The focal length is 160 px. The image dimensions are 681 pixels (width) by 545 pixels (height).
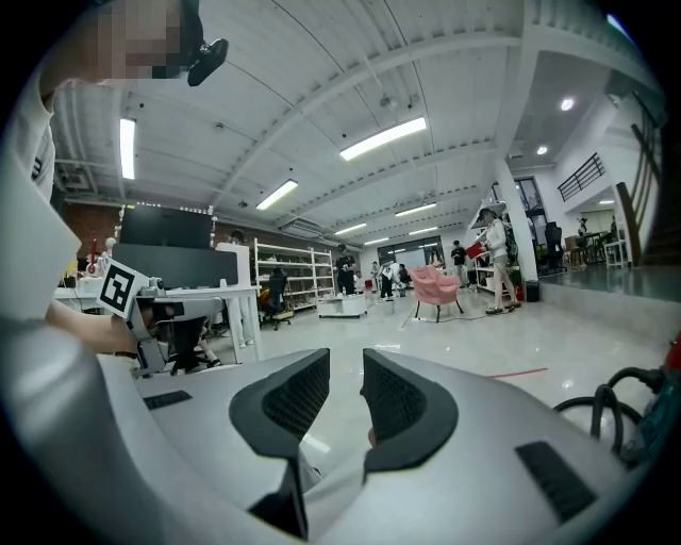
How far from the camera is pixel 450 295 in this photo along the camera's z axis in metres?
2.096

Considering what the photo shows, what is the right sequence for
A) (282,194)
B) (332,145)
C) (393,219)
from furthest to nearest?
1. (393,219)
2. (282,194)
3. (332,145)

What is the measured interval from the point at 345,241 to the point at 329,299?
266.5 centimetres

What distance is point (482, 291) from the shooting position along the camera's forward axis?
3.639 metres

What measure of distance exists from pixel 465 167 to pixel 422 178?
1035 millimetres

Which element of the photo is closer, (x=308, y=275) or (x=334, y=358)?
(x=334, y=358)

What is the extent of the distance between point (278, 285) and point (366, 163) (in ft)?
9.439

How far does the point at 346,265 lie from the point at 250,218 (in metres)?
3.299

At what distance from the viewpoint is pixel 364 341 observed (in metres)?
1.838

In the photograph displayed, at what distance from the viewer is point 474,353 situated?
1032 mm

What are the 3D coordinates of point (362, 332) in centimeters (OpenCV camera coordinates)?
(25.1, 86.9, 216.5)

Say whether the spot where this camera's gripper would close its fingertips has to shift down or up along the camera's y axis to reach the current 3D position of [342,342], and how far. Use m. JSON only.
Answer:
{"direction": "down", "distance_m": 0.833}

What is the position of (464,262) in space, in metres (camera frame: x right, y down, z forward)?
(4.248, -0.302, 4.917)

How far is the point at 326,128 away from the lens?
184.7cm

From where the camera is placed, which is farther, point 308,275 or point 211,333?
point 308,275

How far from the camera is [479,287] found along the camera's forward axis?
13.305ft

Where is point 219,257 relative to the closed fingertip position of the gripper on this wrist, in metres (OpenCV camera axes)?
(-0.837, -0.147, 0.819)

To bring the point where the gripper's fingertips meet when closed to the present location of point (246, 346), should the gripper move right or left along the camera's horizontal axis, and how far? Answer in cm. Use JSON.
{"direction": "left", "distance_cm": 133.2}

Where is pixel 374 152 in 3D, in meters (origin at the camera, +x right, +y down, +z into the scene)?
(0.523, -2.095, 2.447)

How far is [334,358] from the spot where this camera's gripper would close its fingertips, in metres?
1.585

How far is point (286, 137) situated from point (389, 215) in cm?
398.4

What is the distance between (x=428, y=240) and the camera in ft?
16.119

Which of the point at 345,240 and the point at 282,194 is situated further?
the point at 345,240

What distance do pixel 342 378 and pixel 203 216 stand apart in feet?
5.171

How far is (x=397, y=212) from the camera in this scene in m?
4.476

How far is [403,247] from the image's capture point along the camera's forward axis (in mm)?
5336

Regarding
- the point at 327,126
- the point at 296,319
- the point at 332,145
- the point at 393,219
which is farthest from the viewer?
the point at 393,219
